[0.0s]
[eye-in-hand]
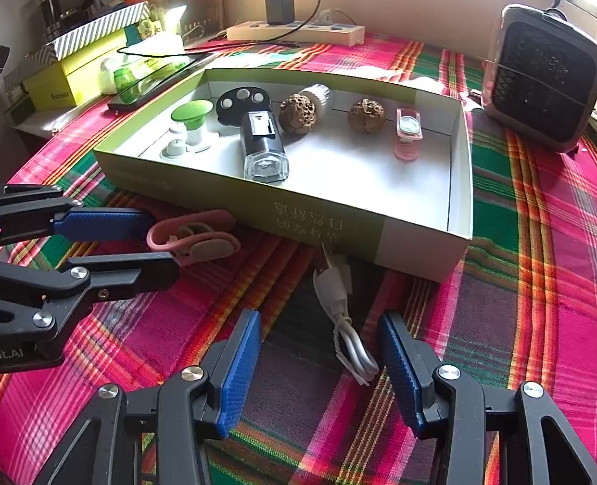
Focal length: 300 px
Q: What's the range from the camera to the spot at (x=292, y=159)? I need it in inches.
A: 7.8 inches.
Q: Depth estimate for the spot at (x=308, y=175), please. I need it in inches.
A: 7.4 inches.
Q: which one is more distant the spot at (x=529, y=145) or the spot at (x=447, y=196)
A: The spot at (x=529, y=145).
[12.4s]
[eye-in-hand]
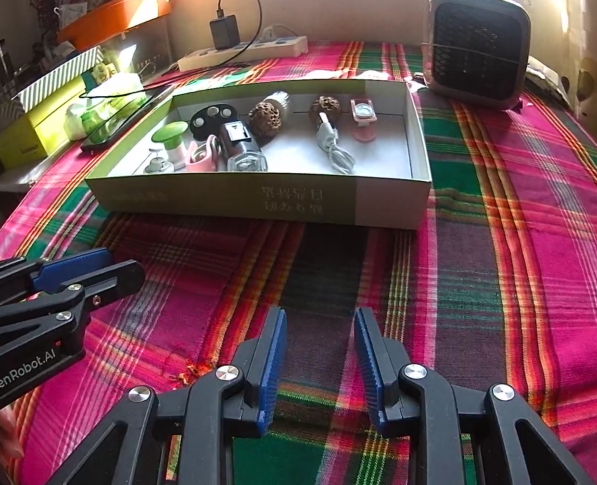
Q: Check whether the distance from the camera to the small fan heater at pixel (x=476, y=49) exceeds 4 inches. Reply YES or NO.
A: YES.
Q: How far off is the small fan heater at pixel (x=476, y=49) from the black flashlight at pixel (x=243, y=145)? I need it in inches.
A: 9.9 inches.
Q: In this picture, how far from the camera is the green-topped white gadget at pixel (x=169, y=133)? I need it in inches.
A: 8.4 inches.
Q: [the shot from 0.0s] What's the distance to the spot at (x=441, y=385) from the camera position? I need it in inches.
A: 2.7 inches.
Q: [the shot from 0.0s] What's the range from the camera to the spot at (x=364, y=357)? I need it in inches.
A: 4.1 inches.
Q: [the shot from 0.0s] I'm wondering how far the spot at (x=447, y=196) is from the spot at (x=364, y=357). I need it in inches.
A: 4.6 inches.
